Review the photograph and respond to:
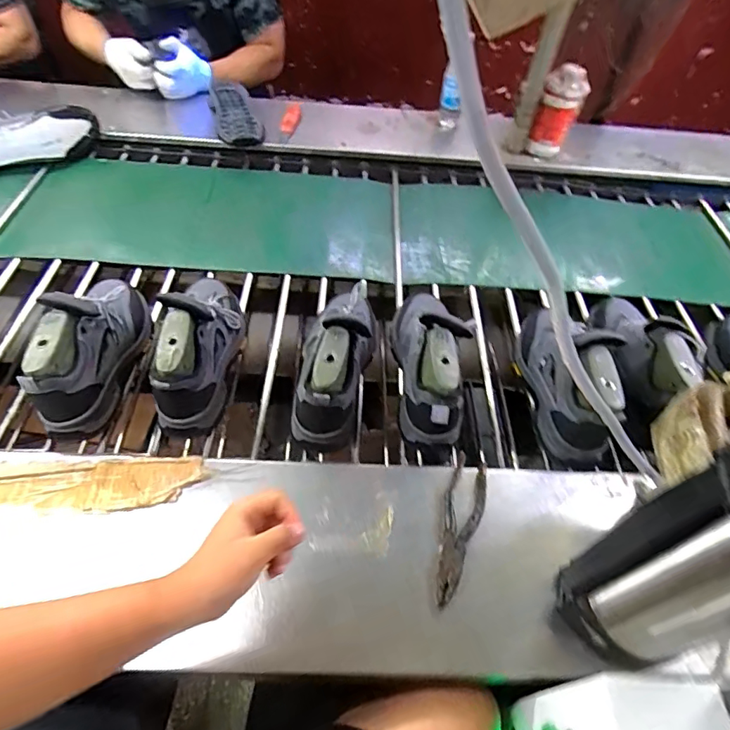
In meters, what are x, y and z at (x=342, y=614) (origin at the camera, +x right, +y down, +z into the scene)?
(-0.025, 0.276, 0.544)

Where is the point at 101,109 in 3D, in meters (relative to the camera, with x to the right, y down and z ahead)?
(-0.726, -0.705, 1.355)

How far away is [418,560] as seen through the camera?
588 mm

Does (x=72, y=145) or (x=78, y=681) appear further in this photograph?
(x=72, y=145)

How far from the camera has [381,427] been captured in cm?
127.5

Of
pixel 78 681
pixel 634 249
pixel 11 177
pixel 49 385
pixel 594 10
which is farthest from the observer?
pixel 594 10

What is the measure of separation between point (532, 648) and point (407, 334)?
0.442 m

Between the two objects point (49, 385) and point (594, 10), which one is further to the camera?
point (594, 10)

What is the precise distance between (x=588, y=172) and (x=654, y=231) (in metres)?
0.236

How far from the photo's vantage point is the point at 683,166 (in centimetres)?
137.1

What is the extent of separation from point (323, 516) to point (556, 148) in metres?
1.167

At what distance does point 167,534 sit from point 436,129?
1.196m

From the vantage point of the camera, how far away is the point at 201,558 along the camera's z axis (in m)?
0.402

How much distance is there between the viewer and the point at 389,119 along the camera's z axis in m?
1.301

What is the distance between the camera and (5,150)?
3.495ft

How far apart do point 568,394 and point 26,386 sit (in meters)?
0.713

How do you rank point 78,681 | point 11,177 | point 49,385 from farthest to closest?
point 11,177 → point 49,385 → point 78,681

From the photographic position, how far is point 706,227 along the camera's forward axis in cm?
132.4

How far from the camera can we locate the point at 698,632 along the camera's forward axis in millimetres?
436

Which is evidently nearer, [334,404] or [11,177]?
[334,404]

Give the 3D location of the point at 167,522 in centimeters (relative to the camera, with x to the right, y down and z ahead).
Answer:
(-24.6, 19.6, 61.3)

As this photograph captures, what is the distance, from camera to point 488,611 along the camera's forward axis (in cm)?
56.2

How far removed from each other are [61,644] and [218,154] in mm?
1115
